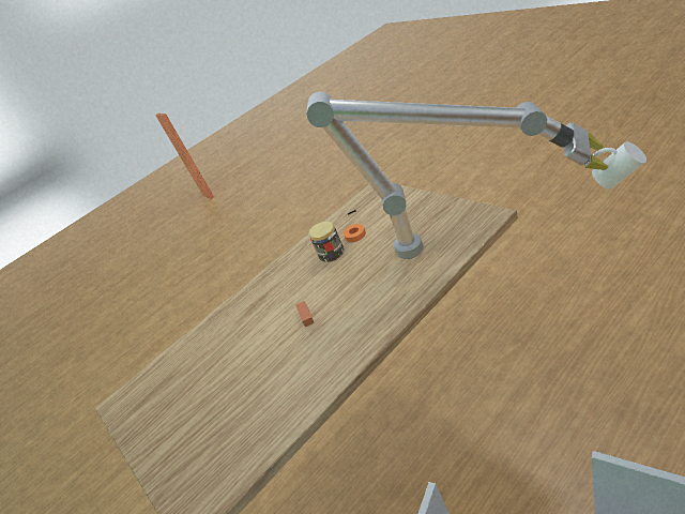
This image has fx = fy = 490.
Query: Using depth, how far is the mug near (619, 164) from the jar near (326, 241)?
Result: Approximately 30 inches.
Query: The point at (532, 228) or the mug near (619, 164): which one is farther away from the camera?
Result: The point at (532, 228) is deeper.
Query: If I drew a straight line from the point at (405, 212) to the point at (532, 228), how long would it be?
Result: They're about 64 inches apart.
Query: I want to know how far the point at (405, 212) is from the camera.
Result: It's about 50 inches away.
Query: Depth-wise, which is further back, the jar near (326, 241) or the point at (597, 153)?
Result: The jar near (326, 241) lies farther out.
Query: distance camera the point at (417, 248)
Result: Close to 52 inches.
Query: dist the point at (517, 110) to the point at (363, 332)?
Result: Around 25 inches, point to point.
Query: What's the distance between the point at (566, 129) and the point at (597, 153)?
Result: 4 inches or so.
